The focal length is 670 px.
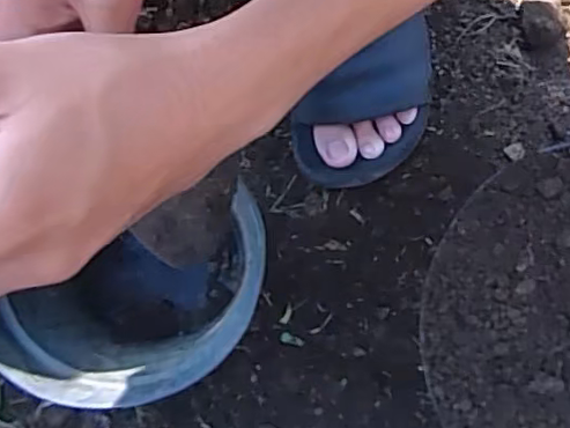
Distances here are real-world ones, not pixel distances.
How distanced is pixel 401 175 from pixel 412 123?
4.6 cm

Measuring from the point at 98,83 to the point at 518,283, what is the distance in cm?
22.1

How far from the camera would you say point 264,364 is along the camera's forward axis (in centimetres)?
54.0

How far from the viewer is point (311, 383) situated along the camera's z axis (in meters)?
0.527

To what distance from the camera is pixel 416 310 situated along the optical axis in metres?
0.516

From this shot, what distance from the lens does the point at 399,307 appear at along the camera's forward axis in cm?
52.0

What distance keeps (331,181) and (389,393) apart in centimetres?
17.4

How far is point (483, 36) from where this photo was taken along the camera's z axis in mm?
557

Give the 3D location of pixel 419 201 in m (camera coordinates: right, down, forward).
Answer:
(0.113, -0.010, 0.544)

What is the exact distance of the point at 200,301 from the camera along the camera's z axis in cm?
55.6

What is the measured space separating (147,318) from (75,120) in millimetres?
343

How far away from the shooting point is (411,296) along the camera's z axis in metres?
0.521

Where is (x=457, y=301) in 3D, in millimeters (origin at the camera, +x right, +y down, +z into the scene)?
(94, 47, 350)

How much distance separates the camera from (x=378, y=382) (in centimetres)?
51.4

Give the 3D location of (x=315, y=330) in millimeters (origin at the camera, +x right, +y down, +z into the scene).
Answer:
(28, 91, 535)

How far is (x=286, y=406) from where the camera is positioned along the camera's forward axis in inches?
20.79
